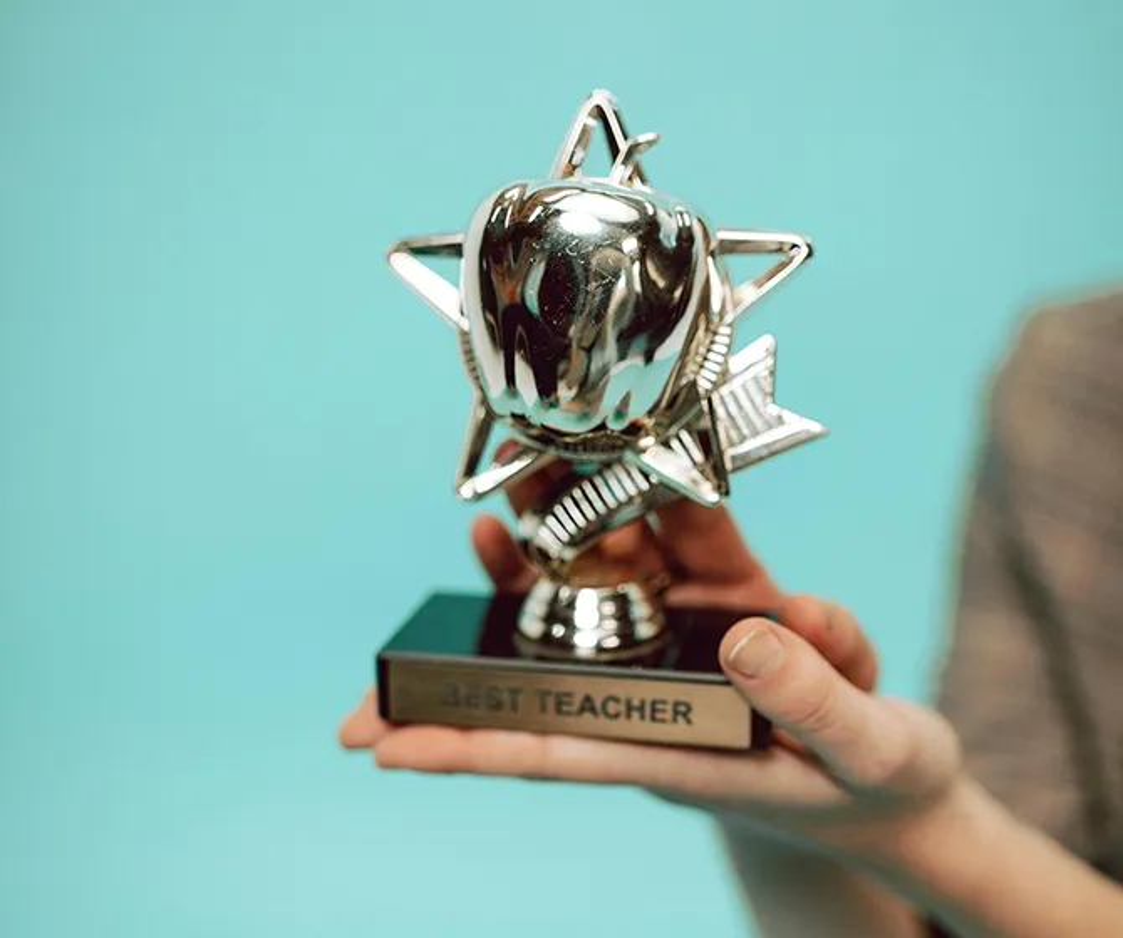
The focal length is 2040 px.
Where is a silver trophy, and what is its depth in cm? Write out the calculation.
Location: (621, 432)
Endpoints: (560, 729), (610, 96)
Apparent span = √((610 − 560)² + (729 − 96)²) = 635 px
Physical span ≈ 13.4 cm
Distance = focal length × physical span / apparent span = 2040 × 13.4 / 635 = 43.0 cm
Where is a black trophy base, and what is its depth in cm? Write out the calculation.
Location: (569, 690)
Endpoints: (377, 660), (766, 721)
Apparent span = √((766 − 377)² + (721 − 660)²) = 394 px
Physical span ≈ 8.3 cm
Distance = focal length × physical span / apparent span = 2040 × 8.3 / 394 = 43.0 cm
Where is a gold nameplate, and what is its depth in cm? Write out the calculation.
Location: (569, 702)
Endpoints: (388, 689), (750, 719)
Apparent span = √((750 − 388)² + (719 − 689)²) = 363 px
Physical span ≈ 7.7 cm
Distance = focal length × physical span / apparent span = 2040 × 7.7 / 363 = 43.3 cm
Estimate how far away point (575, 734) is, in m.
0.431
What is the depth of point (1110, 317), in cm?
50.1
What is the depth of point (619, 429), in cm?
42.3
